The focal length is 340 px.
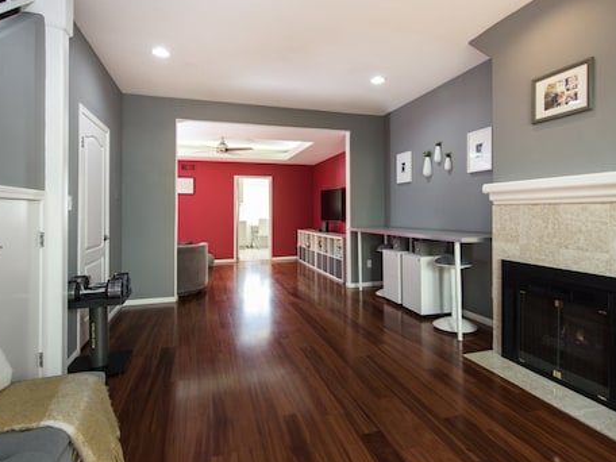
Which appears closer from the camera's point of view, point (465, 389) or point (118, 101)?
point (465, 389)

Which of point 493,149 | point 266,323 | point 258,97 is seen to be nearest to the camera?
point 493,149

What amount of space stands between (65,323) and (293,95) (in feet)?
11.4

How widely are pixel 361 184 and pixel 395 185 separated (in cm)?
51

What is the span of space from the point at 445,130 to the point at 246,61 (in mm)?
2378

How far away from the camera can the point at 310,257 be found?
7.33 metres

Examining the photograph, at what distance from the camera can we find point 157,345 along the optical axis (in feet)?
9.85

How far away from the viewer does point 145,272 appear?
436 centimetres

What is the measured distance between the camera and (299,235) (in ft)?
26.9

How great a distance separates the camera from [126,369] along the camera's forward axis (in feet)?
8.27

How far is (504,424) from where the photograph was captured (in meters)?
1.87

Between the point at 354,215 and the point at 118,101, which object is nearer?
the point at 118,101

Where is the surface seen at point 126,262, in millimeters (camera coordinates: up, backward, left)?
(-397, -4300, 2301)

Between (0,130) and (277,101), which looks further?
(277,101)

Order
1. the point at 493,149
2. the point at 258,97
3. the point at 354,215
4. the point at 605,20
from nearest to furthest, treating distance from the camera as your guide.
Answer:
the point at 605,20, the point at 493,149, the point at 258,97, the point at 354,215

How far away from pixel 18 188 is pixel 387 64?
328 centimetres

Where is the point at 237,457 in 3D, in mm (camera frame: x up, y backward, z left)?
(-1057, -1610, 333)

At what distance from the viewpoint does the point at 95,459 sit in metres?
1.16

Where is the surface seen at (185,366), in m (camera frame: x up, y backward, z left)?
(-1.02, -2.58, 0.92)

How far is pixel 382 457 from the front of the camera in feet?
5.28

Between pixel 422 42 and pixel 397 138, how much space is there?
205 cm

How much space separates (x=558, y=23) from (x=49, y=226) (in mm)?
3605

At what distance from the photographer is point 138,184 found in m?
4.34
